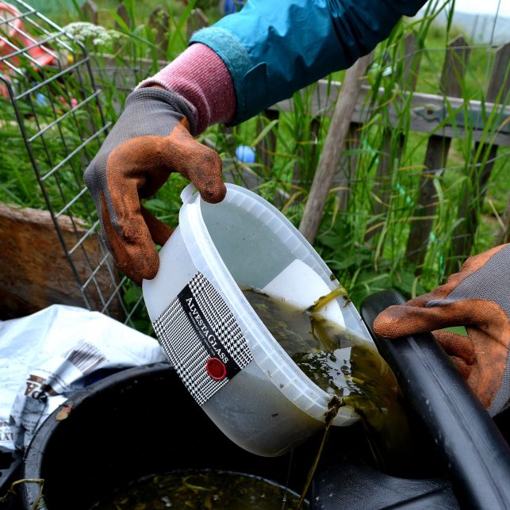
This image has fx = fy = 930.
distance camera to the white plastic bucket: 79 cm
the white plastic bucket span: 25 cm
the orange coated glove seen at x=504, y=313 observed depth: 79 cm
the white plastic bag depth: 112 cm
